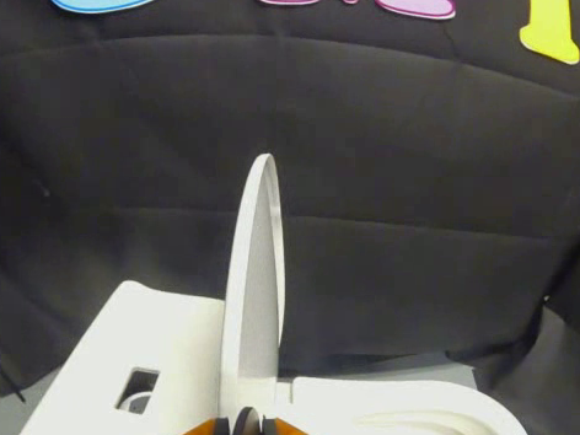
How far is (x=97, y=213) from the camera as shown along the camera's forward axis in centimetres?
86.7

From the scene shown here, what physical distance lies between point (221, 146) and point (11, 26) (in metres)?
0.584

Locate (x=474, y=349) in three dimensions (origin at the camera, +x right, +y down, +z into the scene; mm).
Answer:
(626, 480, 1139)

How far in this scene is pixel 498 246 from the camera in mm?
909

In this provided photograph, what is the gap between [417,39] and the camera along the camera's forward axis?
2.188ft

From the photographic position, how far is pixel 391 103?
0.737 meters

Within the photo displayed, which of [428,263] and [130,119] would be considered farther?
[428,263]

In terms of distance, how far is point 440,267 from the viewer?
3.083 feet

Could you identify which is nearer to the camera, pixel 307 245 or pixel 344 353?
pixel 307 245

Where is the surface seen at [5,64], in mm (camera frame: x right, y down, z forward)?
(-608, -412, 640)

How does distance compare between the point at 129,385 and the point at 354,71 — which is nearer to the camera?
the point at 129,385

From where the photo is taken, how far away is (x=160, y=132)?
76.4 cm

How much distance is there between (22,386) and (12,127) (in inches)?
48.40

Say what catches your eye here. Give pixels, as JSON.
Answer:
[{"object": "white toilet lid", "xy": [257, 270]}]

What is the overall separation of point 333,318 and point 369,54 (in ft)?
2.452

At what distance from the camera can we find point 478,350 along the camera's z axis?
1.150 m

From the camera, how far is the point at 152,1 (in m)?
0.612

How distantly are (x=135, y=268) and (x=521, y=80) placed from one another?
1062 millimetres
